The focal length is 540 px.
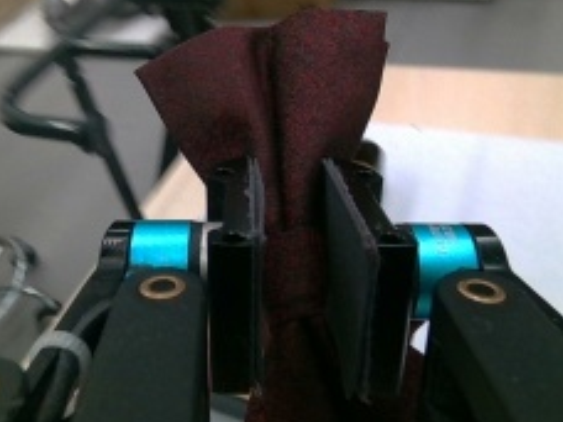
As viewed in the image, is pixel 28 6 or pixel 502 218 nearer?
pixel 502 218

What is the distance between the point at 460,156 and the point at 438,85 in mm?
117

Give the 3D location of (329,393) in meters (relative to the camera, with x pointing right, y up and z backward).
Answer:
(0.008, -0.032, -0.097)

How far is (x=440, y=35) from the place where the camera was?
1.687 meters

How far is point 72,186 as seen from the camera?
1.519 m

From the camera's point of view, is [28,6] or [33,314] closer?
[33,314]

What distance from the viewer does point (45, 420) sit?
0.184 ft

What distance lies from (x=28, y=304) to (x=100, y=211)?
13.62 inches

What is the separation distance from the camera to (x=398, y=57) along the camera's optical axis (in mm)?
1643

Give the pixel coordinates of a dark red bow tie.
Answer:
(282,132)

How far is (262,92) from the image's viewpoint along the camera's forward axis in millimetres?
119

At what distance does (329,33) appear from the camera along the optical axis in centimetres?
11.7

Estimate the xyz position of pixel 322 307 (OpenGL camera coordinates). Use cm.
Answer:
(0.7, -1.8, -10.3)

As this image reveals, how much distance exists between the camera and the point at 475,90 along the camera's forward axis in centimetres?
47.5

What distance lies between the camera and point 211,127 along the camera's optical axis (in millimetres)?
119

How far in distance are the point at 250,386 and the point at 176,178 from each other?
1.242ft

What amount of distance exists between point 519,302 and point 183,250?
0.154 ft

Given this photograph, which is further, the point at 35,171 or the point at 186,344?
the point at 35,171
